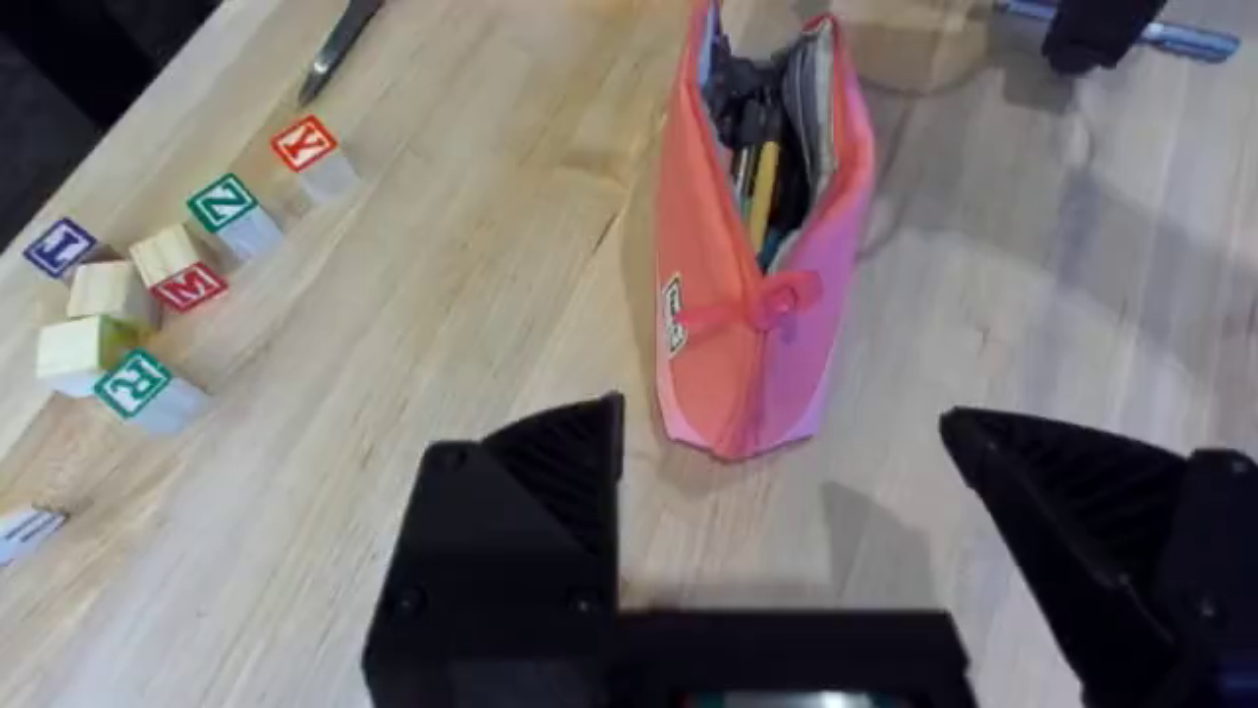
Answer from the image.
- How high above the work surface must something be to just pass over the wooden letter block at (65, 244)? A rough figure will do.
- Around 3 centimeters.
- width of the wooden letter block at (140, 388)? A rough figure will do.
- Around 3 centimeters.
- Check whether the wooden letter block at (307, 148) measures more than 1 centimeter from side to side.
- Yes.
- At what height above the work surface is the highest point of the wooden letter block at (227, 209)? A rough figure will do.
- Around 3 centimeters.
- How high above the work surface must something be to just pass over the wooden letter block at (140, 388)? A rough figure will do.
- Around 3 centimeters.
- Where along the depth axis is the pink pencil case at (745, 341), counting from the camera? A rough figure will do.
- Around 29 centimeters.
